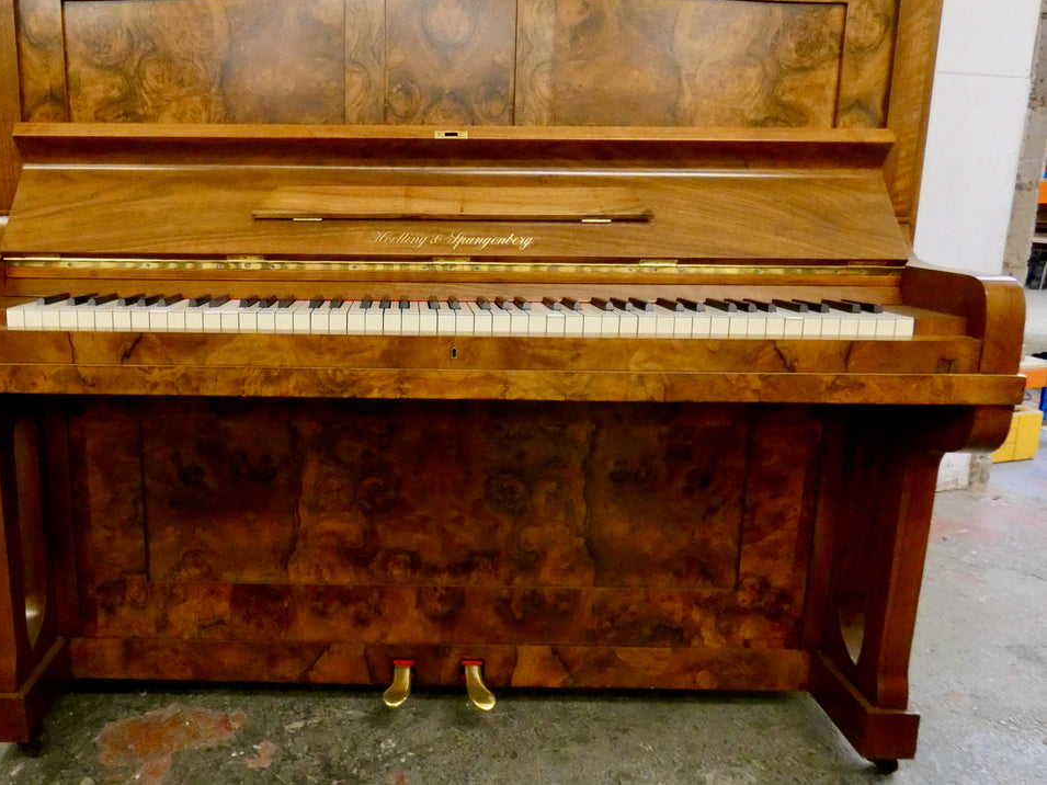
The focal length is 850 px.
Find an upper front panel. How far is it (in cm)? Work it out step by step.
Location: (461, 25)
Edge pixels: (21, 25), (892, 25)
Span in the image = 892 - 21 = 871 px
True span ~ 129.0 cm
Depth = focal length * true span / span in the image = 850 * 129.0 / 871 = 125.9 cm
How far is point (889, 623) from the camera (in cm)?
121.1
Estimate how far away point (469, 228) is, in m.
1.200
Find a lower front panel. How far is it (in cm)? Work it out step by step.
Location: (442, 538)
Edge pixels: (76, 538), (808, 545)
Span in the image = sqrt((808 - 76)**2 + (545 - 538)**2) = 732 px
True span ~ 114.9 cm
Depth = focal length * true span / span in the image = 850 * 114.9 / 732 = 133.4 cm
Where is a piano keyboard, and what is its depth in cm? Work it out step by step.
Location: (473, 316)
Edge pixels: (6, 316), (912, 322)
Span in the image = sqrt((912 - 6)**2 + (322 - 316)**2) = 906 px
True span ~ 111.0 cm
Depth = focal length * true span / span in the image = 850 * 111.0 / 906 = 104.1 cm
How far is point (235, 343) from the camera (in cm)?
103.1
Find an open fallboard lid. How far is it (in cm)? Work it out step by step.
Location: (455, 196)
Edge pixels: (16, 196), (888, 203)
Span in the image = sqrt((888 - 16)**2 + (203 - 196)**2) = 872 px
True span ~ 124.3 cm
Depth = focal length * true span / span in the image = 850 * 124.3 / 872 = 121.2 cm
